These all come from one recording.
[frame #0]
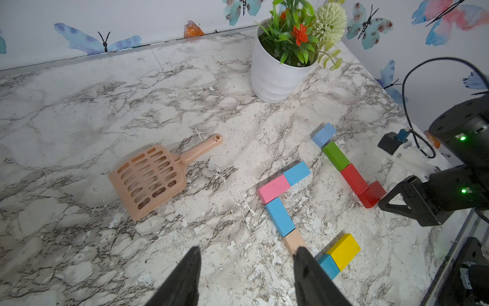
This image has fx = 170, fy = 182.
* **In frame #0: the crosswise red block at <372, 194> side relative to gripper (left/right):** right
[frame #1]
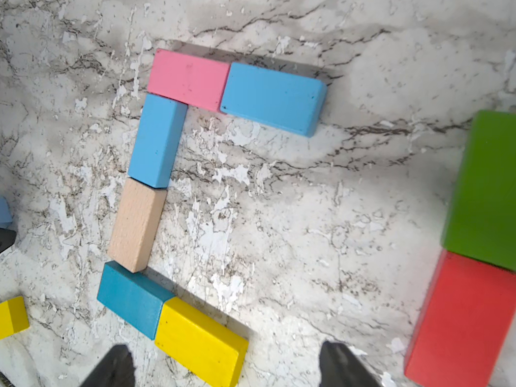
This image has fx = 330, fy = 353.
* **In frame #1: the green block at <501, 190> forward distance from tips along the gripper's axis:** 6.2 cm
